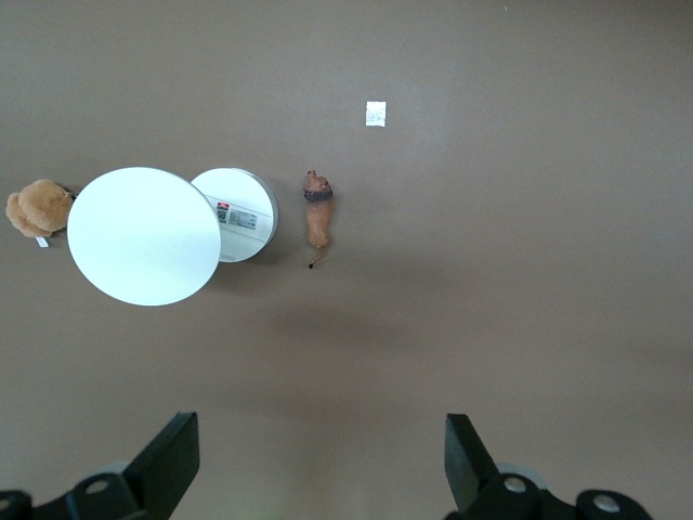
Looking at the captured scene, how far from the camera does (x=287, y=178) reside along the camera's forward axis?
0.541 m

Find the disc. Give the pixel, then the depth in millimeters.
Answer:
[143,234], 340 millimeters

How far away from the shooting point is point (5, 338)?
23.36 inches

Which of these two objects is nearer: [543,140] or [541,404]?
[543,140]

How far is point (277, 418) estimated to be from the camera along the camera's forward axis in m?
0.617

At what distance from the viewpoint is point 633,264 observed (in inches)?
22.04

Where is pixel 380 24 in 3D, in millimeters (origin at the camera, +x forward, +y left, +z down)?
(498, -37, -287)

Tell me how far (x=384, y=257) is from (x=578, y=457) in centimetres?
42.7

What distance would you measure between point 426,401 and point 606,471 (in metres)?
0.303

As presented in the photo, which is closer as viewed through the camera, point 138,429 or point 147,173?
point 147,173

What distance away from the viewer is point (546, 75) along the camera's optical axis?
0.509 m

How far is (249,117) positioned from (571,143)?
407 millimetres

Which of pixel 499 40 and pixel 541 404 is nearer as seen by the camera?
pixel 499 40

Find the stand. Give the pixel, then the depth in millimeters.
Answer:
(239, 213), 526 millimeters

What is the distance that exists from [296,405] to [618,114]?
57.8cm

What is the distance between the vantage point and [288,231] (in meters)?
0.556

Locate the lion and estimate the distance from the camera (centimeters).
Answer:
[318,216], 49.9 centimeters

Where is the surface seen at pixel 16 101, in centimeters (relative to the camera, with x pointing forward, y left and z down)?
(52.3, 41.8, -20.5)

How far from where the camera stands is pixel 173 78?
0.515 m

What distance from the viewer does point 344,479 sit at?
639 millimetres

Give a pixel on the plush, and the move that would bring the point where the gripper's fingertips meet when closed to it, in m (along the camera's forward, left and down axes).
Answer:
(36, 206), offset (0.348, 0.376, -0.134)
